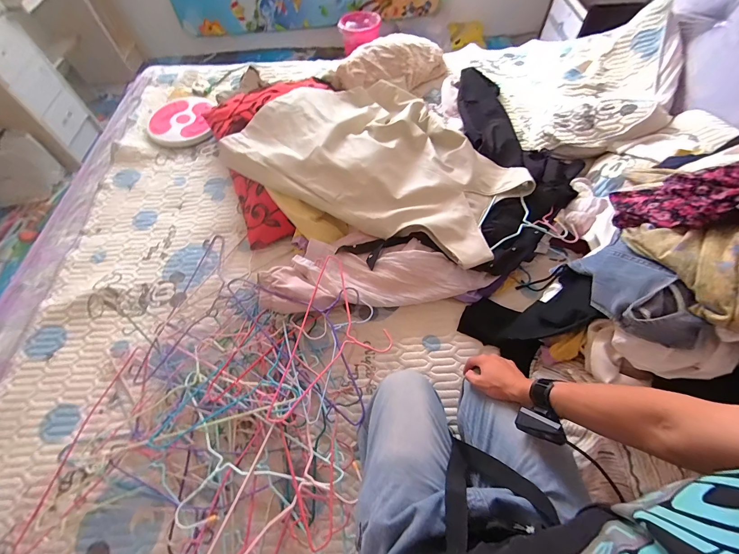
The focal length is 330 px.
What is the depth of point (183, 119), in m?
1.20
